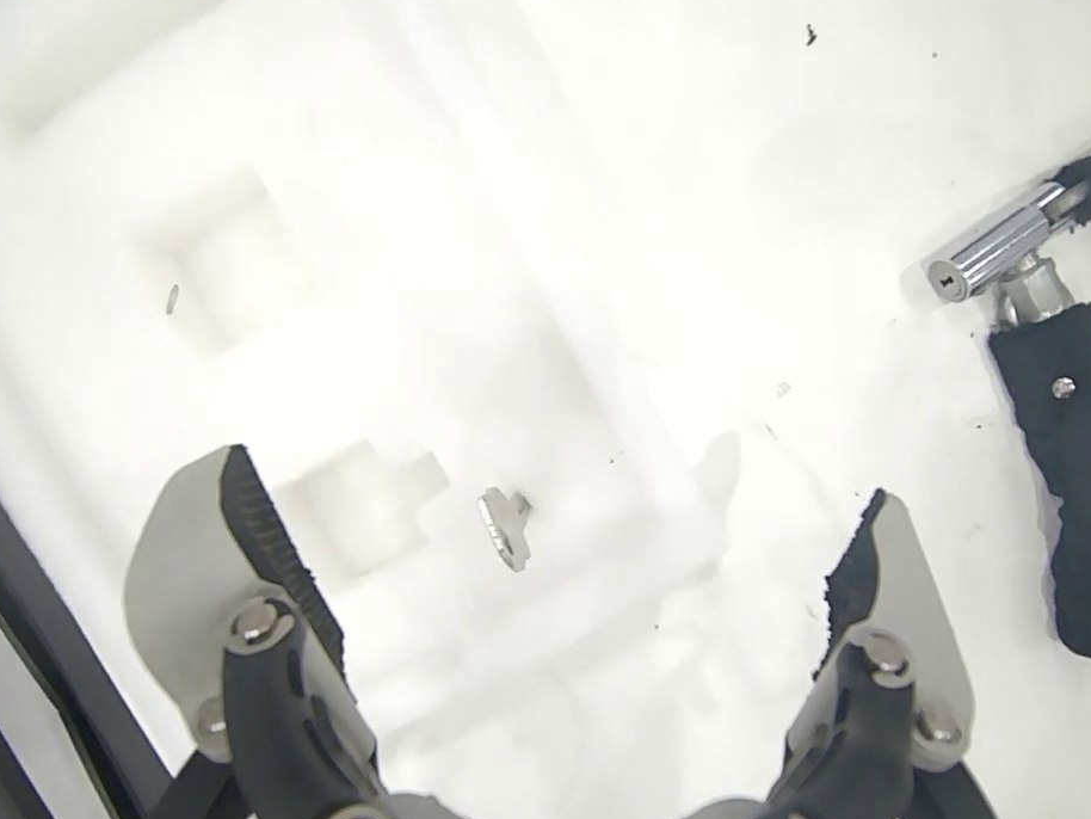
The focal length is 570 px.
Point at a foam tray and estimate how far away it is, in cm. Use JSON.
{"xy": [84, 190], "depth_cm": 16.8}
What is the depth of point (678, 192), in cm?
20.1
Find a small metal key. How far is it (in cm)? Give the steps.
Position in the image: (503, 527)
Edge pixels: (497, 488), (526, 562)
Apparent span = sqrt((526 - 497)^2 + (562 - 488)^2) = 79 px
True span ≈ 2.5 cm
Distance from the camera = focal length * true span / apparent span = 570 * 2.5 / 79 = 18.0 cm
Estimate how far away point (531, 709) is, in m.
0.228
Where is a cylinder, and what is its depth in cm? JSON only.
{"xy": [996, 253], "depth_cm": 18.7}
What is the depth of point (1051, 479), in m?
0.205
